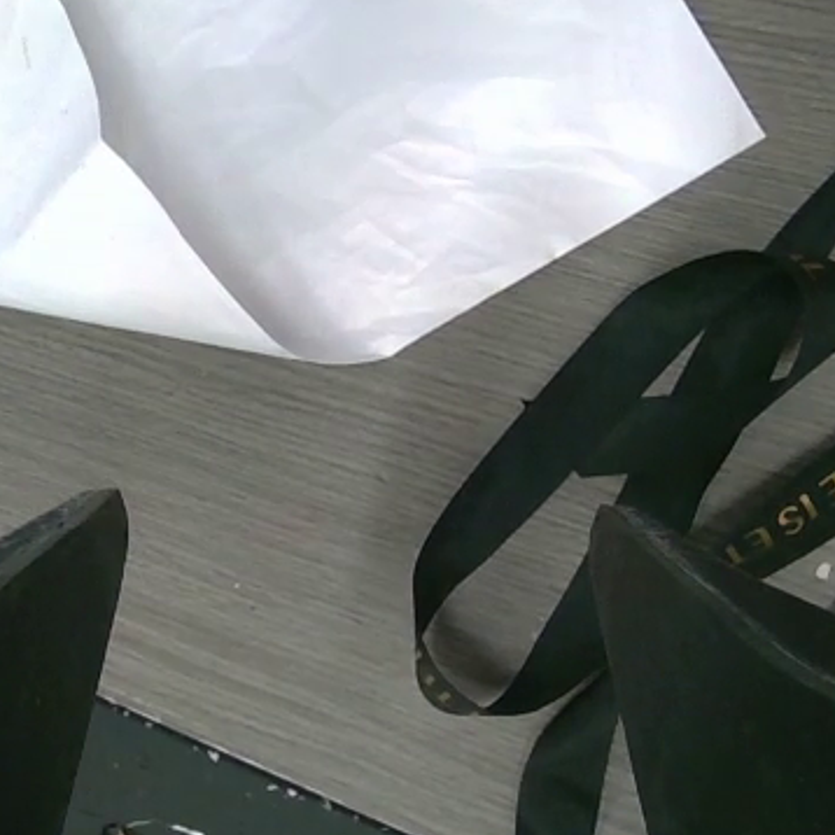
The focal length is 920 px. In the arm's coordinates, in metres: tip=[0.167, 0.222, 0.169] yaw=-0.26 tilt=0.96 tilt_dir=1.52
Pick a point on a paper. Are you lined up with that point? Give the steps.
Paper: pixel (276, 103)
Where the gripper would land if lowered vertically: (491, 498)
Gap right in the image ≈ -0.075 m
Gap up in the image ≈ 0.136 m
Image right, in the arm's axes = (cos(yaw), sin(yaw)) = (cos(-0.26), sin(-0.26)) = (0.966, -0.257)
Image up, in the arm's axes = (-sin(yaw), cos(yaw)) = (0.257, 0.966)
Move = gap right · image right + gap up · image up = -0.075 · (0.966, -0.257) + 0.136 · (0.257, 0.966) = (-0.037, 0.151) m
Target = tip + move = (0.167, 0.222) + (-0.037, 0.151) = (0.130, 0.373) m
Distance to move = √((-0.037)² + 0.151²) = 0.155 m
Lined up (within 0.02 m)? 0.155 ≥ 0.02, so no
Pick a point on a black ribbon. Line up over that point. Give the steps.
Black ribbon: pixel (752, 306)
Where the gripper would land if lowered vertically: (491, 498)
Gap right in the image ≈ 0.080 m
Gap up in the image ≈ 0.058 m
Image right, in the arm's axes = (cos(yaw), sin(yaw)) = (cos(-0.26), sin(-0.26)) = (0.966, -0.257)
Image up, in the arm's axes = (-sin(yaw), cos(yaw)) = (0.257, 0.966)
Move = gap right · image right + gap up · image up = 0.080 · (0.966, -0.257) + 0.058 · (0.257, 0.966) = (0.092, 0.035) m
Target = tip + move = (0.167, 0.222) + (0.092, 0.035) = (0.259, 0.257) m
Distance to move = √(0.092² + 0.035²) = 0.098 m
Lined up before the move (within 0.02 m)? 0.098 ≥ 0.02, so no
